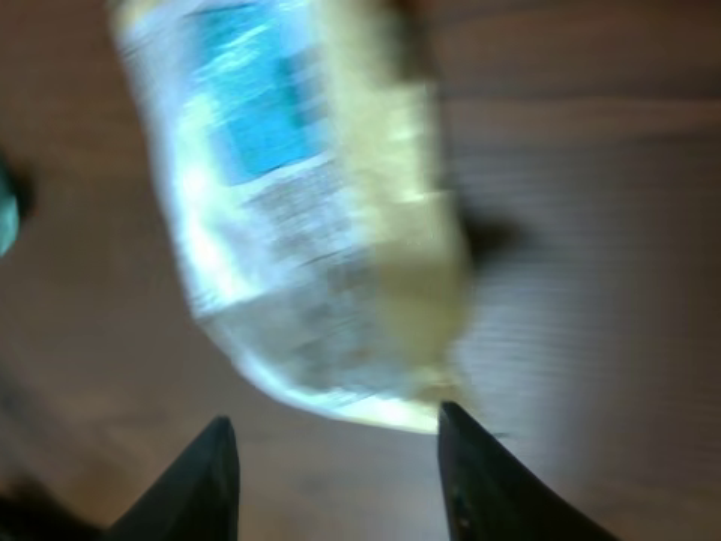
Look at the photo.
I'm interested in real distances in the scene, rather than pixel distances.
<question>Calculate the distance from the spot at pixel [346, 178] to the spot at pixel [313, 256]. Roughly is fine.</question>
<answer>about 3 cm</answer>
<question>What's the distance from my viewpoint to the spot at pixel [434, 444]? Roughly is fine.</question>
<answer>about 27 cm</answer>
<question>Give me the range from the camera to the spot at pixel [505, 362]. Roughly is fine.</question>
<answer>about 23 cm</answer>
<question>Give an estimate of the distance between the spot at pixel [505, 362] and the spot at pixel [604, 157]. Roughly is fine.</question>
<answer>about 10 cm</answer>
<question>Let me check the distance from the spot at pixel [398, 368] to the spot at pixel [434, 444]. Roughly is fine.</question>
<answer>about 10 cm</answer>
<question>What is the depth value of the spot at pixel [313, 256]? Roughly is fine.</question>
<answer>about 19 cm</answer>
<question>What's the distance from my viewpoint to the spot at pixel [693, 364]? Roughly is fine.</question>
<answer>about 20 cm</answer>
